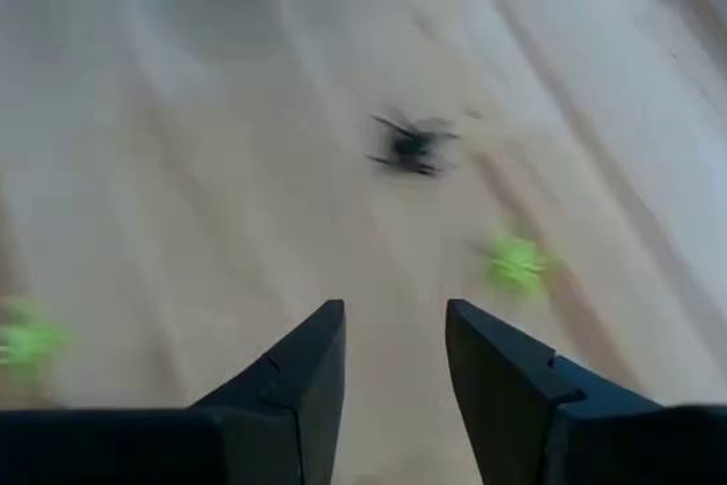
Operator: What side-to-side motion aligns the claw with the green spider seen at (27, 338)? Reply in plain English.
Robot: About 5.3 inches left, I think.
Operator: If the end effector should aim straight at the black spider seen at (413, 142), what in-plane move is needed? Reply in plain English.
Robot: You'd go 0.4 inches right and 1.2 inches up.
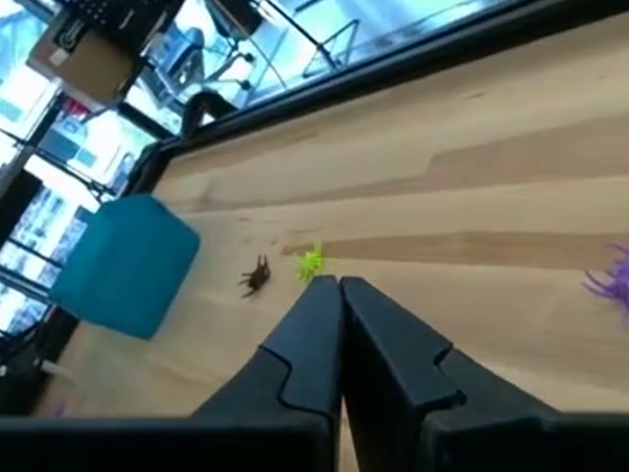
Operator: What side-to-side motion aligns the claw with the small black spider? Reply in plain English.
Robot: About 1.5 inches left, I think.
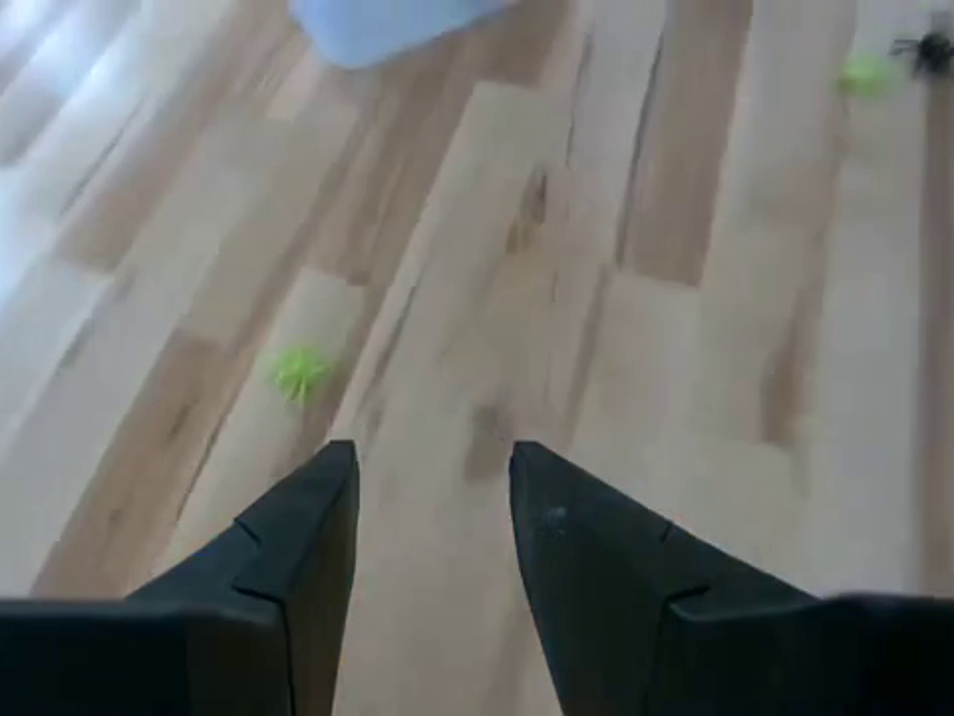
Operator: What side-to-side motion aligns the claw with the black plastic spider? Reply in plain English.
Robot: About 11.0 inches right, I think.
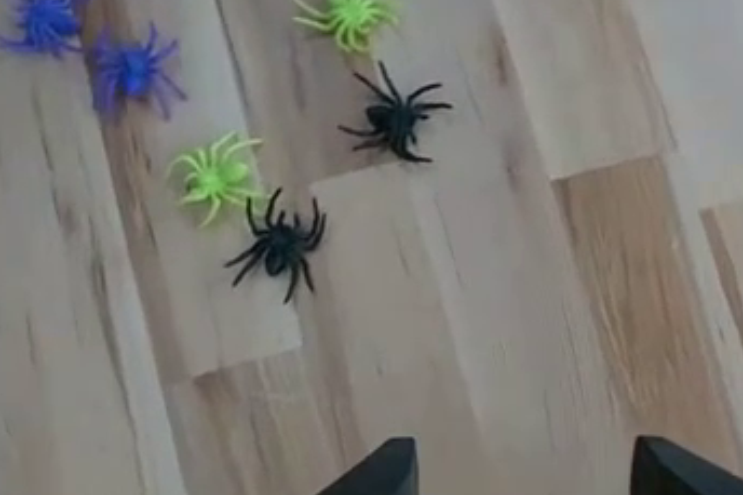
Operator: What side-to-side motion aligns the claw with the green spider seen at (219, 180)? Reply in plain English.
Robot: About 3.5 inches left, I think.
